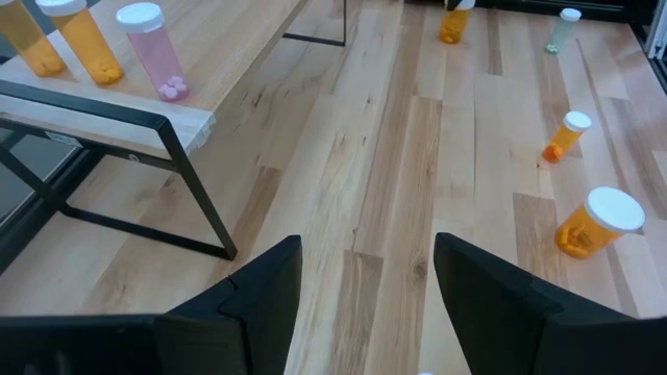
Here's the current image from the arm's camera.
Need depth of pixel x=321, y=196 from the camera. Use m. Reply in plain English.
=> The distance from the camera to pixel x=321, y=196 is 0.383 m.
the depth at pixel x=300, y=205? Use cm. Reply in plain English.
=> Pixel x=300, y=205 has a depth from the camera of 37.5 cm.
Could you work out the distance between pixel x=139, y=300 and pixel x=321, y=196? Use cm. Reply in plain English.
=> The distance of pixel x=139, y=300 from pixel x=321, y=196 is about 20.5 cm.
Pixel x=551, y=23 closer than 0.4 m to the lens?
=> no
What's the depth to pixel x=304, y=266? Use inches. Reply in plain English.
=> In camera coordinates, pixel x=304, y=266 has a depth of 13.1 in.
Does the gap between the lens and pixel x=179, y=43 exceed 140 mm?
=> yes
